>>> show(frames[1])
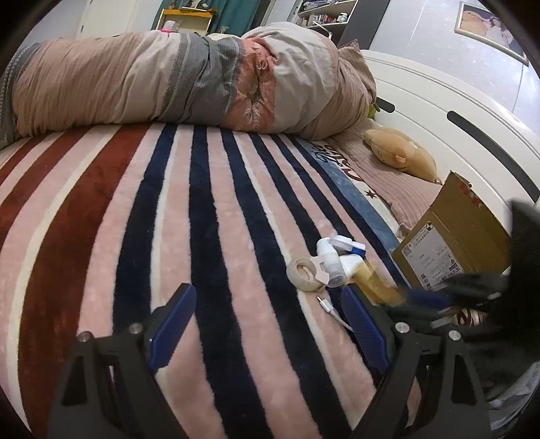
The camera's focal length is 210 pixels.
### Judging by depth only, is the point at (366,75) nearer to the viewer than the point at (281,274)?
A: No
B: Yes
A

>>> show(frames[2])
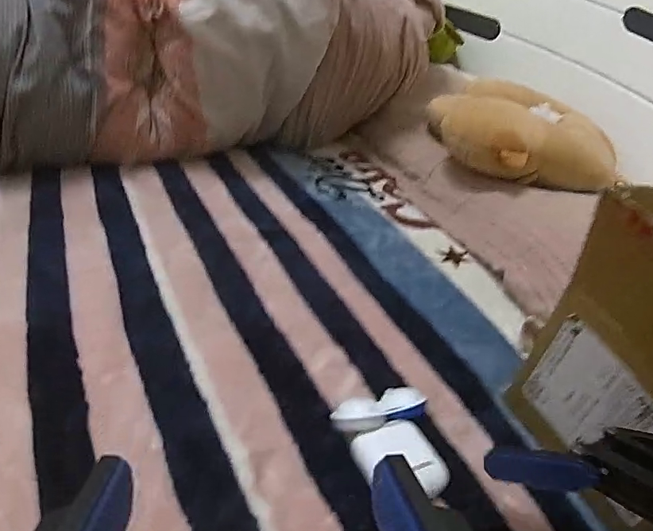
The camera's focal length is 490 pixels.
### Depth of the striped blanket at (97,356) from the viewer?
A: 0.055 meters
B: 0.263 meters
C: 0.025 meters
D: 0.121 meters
B

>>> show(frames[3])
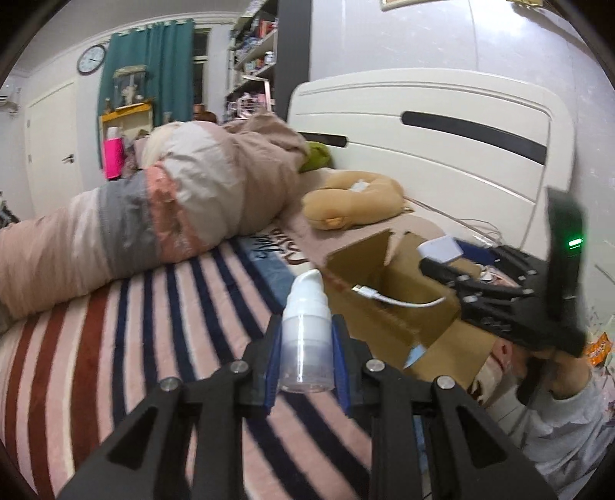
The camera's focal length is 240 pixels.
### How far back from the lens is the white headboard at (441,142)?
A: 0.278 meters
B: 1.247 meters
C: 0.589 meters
C

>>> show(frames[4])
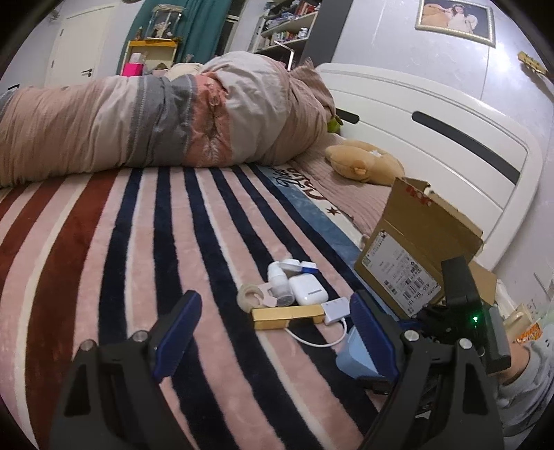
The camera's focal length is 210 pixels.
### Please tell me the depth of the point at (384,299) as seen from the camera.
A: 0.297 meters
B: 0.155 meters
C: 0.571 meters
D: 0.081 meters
A

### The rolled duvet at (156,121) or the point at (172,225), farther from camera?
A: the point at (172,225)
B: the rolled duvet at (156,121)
B

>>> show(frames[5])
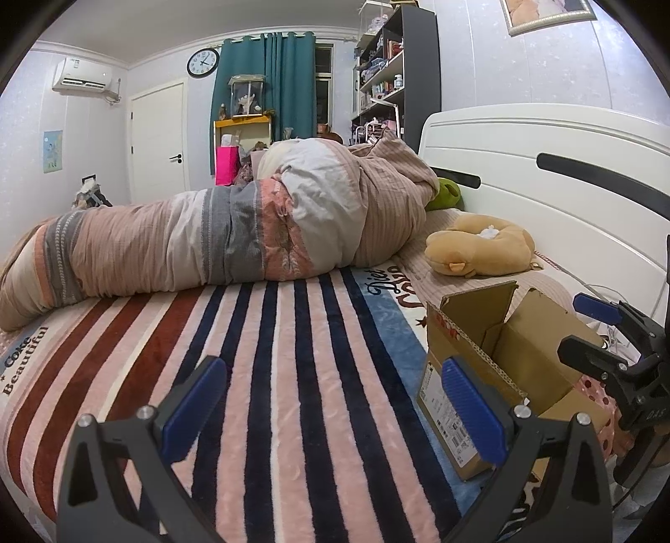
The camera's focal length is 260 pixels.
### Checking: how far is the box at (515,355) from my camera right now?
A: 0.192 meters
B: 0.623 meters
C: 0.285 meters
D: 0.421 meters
C

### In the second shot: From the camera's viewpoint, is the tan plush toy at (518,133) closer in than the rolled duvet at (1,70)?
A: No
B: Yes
A

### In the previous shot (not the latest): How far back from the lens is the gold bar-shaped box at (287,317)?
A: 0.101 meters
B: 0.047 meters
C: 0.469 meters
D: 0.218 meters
D

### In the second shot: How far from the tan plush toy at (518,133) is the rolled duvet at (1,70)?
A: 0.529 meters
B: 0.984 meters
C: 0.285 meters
A

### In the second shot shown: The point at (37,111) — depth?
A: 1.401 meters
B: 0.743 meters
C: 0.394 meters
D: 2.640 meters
C

